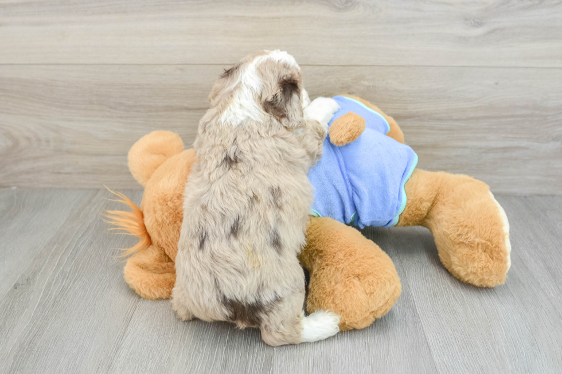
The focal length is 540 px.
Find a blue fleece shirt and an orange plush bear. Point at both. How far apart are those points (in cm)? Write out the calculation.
Blue fleece shirt: pixel (362, 173), depth ≈ 57.0 cm
Orange plush bear: pixel (328, 239), depth ≈ 56.0 cm
Gap in the image plane ≈ 7.7 cm
Depth gap = 57.0 - 56.0 = 1.0 cm
Distance = √(gap in the image plane² + depth gap²) = √(7.7² + 1.0²) = 7.8 cm
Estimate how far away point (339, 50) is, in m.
0.68
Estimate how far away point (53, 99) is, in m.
0.74
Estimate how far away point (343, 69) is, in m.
0.69
